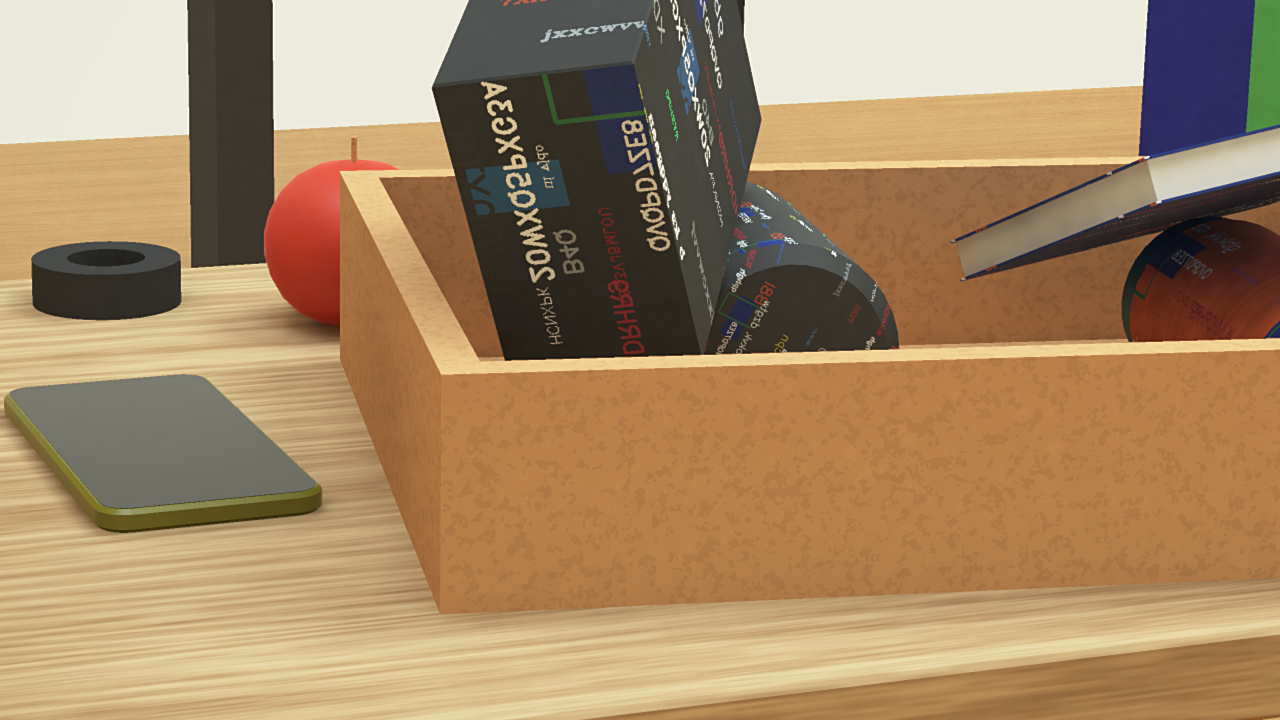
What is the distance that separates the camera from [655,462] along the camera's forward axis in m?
0.98

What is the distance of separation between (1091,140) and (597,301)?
487.9cm

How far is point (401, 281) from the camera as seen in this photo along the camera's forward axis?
1.07 m

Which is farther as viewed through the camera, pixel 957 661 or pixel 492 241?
pixel 492 241

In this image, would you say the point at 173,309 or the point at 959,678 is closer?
the point at 959,678

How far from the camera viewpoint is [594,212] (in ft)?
3.36

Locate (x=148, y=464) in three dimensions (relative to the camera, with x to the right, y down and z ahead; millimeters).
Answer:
(-166, 35, 1097)

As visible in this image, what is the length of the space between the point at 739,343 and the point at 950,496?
0.412ft

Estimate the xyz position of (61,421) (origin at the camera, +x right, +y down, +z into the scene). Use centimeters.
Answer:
(-20.4, 2.2, 114.5)

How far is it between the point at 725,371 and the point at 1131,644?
0.15 meters

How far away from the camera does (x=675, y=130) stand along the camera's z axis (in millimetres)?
1041

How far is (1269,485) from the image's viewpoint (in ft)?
3.35

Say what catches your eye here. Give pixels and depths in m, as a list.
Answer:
- phone (159, 453): 1.109 m

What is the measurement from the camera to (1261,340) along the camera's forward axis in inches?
40.20

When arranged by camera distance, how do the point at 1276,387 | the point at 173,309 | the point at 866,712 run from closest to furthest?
the point at 866,712
the point at 1276,387
the point at 173,309

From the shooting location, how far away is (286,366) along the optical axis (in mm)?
1255

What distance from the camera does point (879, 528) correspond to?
1001mm

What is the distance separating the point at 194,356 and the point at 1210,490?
433mm
